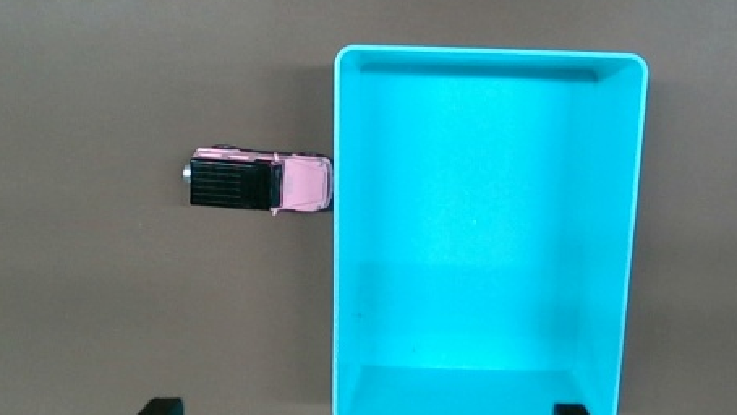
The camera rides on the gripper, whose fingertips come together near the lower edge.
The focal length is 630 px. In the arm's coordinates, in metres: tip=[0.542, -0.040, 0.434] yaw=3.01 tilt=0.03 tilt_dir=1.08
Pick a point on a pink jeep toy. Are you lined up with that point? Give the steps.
Pink jeep toy: at (261, 182)
Going straight down, the gripper lands at: (404, 180)
Offset right in the image ~ -0.125 m
Offset up in the image ~ 0.007 m
Image right, in the arm's axes = (cos(yaw), sin(yaw)) = (cos(3.01), sin(3.01)) = (-0.991, 0.131)
Image up, in the arm's axes = (-sin(yaw), cos(yaw)) = (-0.131, -0.991)
Move = offset right * image right + offset up * image up = -0.125 * (-0.991, 0.131) + 0.007 * (-0.131, -0.991) = (0.123, -0.023) m
Goal = tip + move = (0.542, -0.040) + (0.123, -0.023) = (0.665, -0.063) m
Length of the move = sqrt(0.123**2 + (-0.023)**2) = 0.125 m
Lined up (within 0.02 m)? 0.125 >= 0.02, so no
